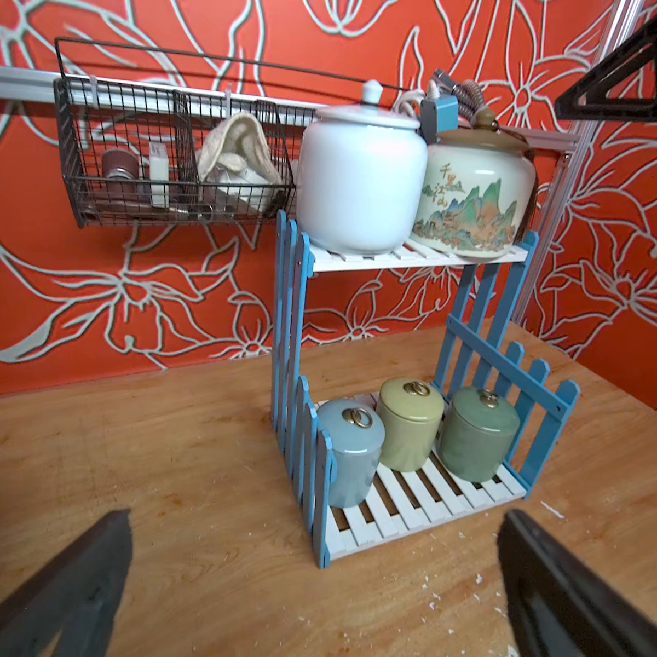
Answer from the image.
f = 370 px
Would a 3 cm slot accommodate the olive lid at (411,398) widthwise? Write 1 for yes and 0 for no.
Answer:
0
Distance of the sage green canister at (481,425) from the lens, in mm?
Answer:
437 mm
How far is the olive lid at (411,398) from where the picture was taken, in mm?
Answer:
451 mm
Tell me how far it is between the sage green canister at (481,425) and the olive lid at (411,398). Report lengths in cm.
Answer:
8.4 cm
